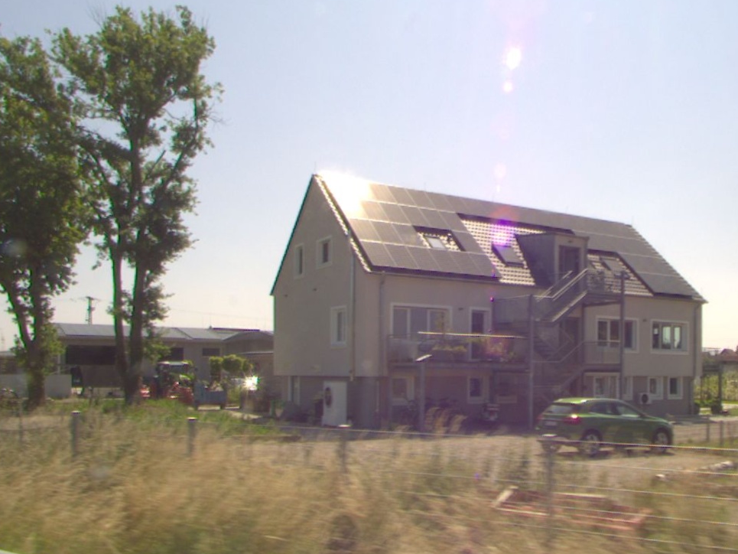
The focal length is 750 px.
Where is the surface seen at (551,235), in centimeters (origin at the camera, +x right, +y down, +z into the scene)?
(837, -186, 3401)

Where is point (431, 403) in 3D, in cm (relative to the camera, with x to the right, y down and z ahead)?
(243, 465, 2853)

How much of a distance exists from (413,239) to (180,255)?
1127cm

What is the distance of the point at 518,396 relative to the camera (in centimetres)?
3244

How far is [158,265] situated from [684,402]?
87.7 ft

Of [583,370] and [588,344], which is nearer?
[583,370]

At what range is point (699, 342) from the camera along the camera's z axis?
37.4 m

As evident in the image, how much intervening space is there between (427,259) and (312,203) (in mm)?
6666

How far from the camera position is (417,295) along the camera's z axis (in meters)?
30.3

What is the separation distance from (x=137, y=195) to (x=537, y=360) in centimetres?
1979

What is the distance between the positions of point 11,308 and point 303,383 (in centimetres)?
1519

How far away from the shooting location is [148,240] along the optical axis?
35.2 metres

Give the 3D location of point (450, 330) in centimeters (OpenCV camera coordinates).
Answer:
(304, 190, 2772)

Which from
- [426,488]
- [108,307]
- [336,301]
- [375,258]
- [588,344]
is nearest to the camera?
[426,488]

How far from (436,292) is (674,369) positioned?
14.5m

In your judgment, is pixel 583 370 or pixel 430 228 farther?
pixel 430 228

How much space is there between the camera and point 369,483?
8.08 meters

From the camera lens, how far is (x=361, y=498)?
7680mm

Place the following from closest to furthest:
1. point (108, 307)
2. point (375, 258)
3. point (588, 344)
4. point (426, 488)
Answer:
point (426, 488) → point (375, 258) → point (588, 344) → point (108, 307)

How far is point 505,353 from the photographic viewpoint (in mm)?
29040

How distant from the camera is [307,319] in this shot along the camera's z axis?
3492 cm

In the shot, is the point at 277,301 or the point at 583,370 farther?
the point at 277,301

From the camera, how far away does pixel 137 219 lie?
35392mm
